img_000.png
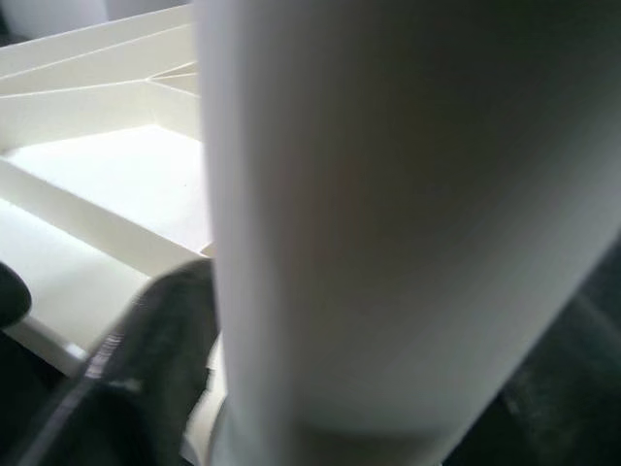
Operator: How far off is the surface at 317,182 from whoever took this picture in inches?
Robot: I'd estimate 1.9 inches.
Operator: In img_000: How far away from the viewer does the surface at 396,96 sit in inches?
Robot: Looks like 1.6 inches.
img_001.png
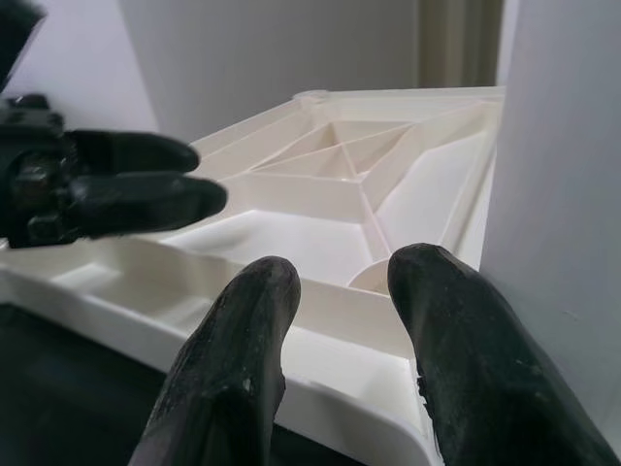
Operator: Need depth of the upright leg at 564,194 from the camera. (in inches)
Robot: Somewhere near 2.7 inches.
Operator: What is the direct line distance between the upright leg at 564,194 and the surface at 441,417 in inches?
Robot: ~1.8 inches
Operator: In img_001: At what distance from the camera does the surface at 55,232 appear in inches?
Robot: The surface at 55,232 sits about 5.8 inches away.
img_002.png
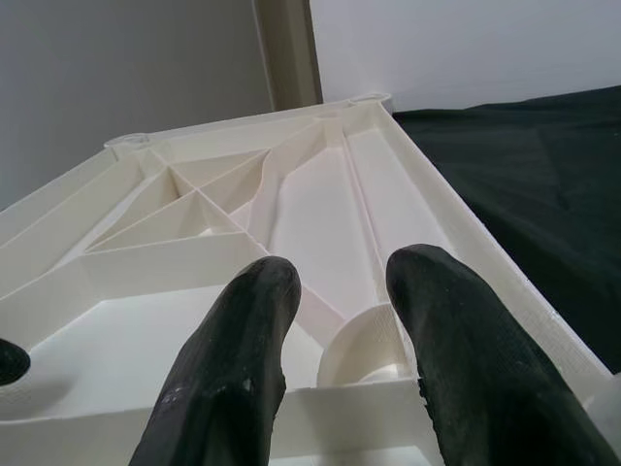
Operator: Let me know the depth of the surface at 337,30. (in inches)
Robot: 18.5 inches or so.
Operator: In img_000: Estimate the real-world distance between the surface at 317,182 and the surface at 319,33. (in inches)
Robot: ~0.6 inches
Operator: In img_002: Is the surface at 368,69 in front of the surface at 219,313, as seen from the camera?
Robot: No
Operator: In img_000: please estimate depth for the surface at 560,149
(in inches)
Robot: 1.8 inches.
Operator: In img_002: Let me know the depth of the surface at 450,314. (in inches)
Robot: Somewhere near 2.7 inches.
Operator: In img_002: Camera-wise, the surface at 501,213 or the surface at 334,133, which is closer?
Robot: That would be the surface at 501,213.
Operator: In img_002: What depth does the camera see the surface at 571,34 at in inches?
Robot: It's about 15.9 inches away.
